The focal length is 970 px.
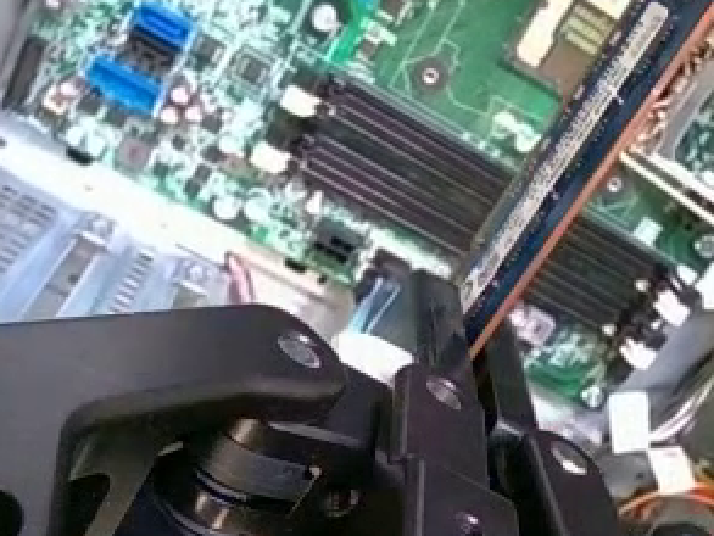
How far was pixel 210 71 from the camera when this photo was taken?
0.325 meters

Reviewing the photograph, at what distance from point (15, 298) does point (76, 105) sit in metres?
0.081

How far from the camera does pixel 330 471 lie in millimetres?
106

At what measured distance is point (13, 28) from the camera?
0.313m

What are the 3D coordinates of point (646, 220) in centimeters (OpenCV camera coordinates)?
(10.4, -1.7, 34.3)

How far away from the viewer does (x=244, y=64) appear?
0.324 metres

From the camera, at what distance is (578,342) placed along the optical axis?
0.361m

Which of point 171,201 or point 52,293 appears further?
point 171,201

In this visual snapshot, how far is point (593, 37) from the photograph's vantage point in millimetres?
319

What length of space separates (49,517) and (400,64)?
27.0 centimetres

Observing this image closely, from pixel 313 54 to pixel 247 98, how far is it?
2.6 centimetres

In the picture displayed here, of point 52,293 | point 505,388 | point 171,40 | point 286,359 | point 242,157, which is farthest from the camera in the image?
point 242,157

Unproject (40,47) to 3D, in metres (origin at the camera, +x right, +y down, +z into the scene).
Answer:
(-0.100, -0.069, 0.319)

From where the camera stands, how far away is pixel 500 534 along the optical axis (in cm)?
9.2

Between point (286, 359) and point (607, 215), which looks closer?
point (286, 359)

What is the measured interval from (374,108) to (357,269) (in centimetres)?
5.9

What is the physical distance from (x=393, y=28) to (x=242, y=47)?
4.9 cm

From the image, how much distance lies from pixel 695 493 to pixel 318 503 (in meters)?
0.281

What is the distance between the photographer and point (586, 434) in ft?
1.182

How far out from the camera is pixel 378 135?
0.327 metres

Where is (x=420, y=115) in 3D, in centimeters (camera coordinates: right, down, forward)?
(2.1, -5.0, 32.7)

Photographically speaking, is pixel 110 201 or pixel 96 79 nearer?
pixel 96 79

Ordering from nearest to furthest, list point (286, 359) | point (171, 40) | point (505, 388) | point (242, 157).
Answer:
1. point (286, 359)
2. point (505, 388)
3. point (171, 40)
4. point (242, 157)
